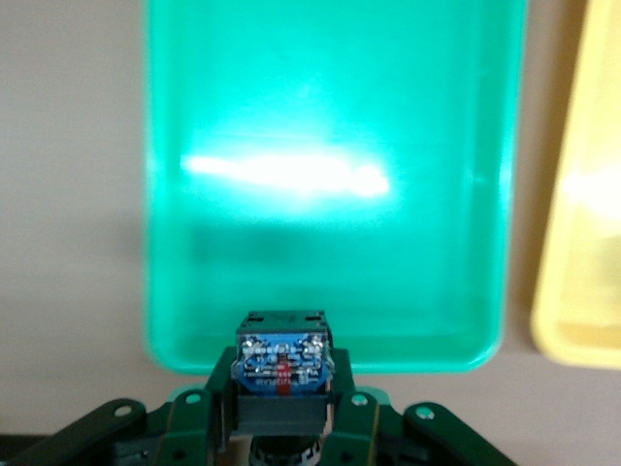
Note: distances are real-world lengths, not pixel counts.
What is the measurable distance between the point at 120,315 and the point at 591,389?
38.3cm

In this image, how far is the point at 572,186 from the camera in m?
0.26

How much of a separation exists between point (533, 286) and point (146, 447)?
0.972 ft

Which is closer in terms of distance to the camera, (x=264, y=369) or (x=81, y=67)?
(x=264, y=369)

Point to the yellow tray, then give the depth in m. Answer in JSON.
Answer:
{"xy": [581, 251], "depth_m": 0.298}

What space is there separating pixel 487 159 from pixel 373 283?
0.407 ft

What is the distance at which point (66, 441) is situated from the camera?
0.10m

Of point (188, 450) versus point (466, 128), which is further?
point (466, 128)

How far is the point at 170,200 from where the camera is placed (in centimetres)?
25.9

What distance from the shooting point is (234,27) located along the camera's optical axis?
262 millimetres

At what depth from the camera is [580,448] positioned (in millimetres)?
315

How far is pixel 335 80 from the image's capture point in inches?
10.69

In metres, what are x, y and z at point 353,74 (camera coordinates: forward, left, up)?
(0.272, -0.030, 0.117)

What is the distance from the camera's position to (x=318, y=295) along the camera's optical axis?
0.931 feet

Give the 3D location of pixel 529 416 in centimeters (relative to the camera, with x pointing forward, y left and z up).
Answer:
(30.9, -18.0, -15.2)

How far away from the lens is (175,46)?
0.25 m

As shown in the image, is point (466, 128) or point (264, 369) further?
point (466, 128)

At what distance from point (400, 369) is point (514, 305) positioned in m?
0.11
